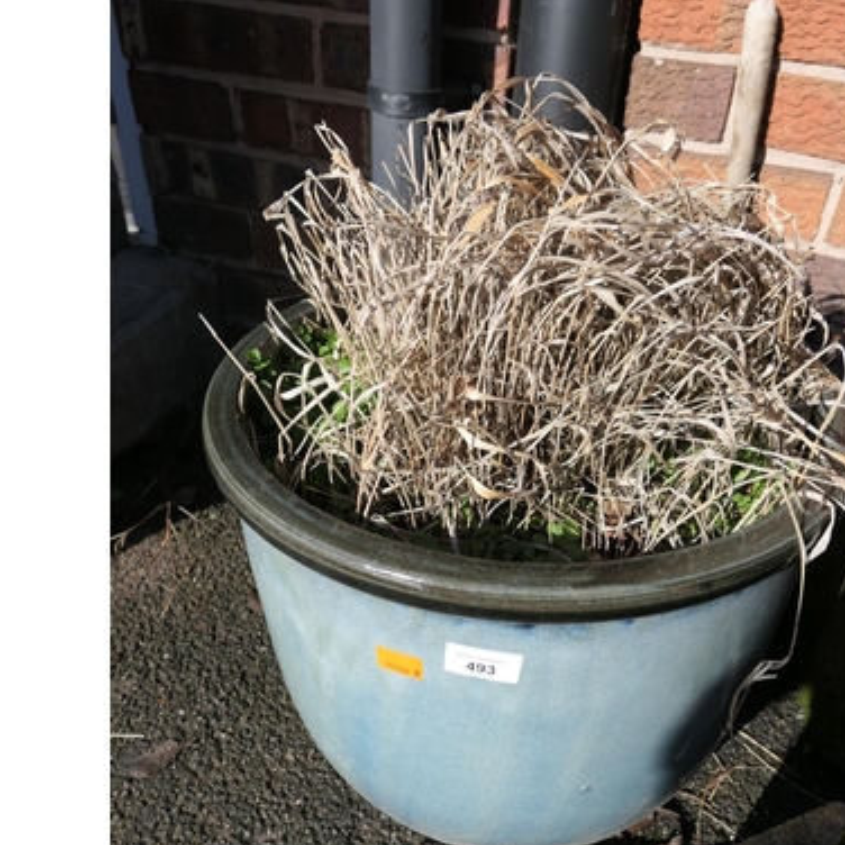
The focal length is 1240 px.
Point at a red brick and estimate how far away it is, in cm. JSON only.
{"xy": [228, 39], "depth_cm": 129.7}
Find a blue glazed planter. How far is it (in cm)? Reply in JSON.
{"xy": [502, 659], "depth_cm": 82.9}
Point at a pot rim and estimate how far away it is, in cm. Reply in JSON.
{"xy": [482, 574], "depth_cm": 78.9}
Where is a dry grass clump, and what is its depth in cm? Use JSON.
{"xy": [553, 342], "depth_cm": 83.2}
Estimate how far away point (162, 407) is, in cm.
150.9
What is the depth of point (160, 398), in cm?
149.9
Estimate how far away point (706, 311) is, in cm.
85.7
